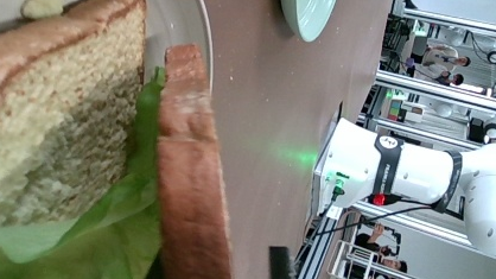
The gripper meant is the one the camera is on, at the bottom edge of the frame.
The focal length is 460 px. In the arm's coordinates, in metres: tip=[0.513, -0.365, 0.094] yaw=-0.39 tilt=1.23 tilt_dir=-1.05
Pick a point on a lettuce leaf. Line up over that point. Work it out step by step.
Lettuce leaf: pixel (48, 266)
Where the gripper would land: (71, 209)
Offset right in the image ≈ -0.024 m
Offset up in the image ≈ 0.001 m
Image right, in the arm's axes = (cos(yaw), sin(yaw)) = (cos(-0.39), sin(-0.39)) = (0.925, -0.380)
Image up, in the arm's axes = (-sin(yaw), cos(yaw)) = (0.380, 0.925)
Move = offset right · image right + offset up · image up = -0.024 · (0.925, -0.380) + 0.001 · (0.380, 0.925) = (-0.022, 0.010) m
Goal = tip + move = (0.513, -0.365) + (-0.022, 0.010) = (0.491, -0.355) m
Length of the move = √((-0.022)² + 0.010²) = 0.024 m
Lined up before moving (within 0.02 m)? 0.024 ≥ 0.02, so no
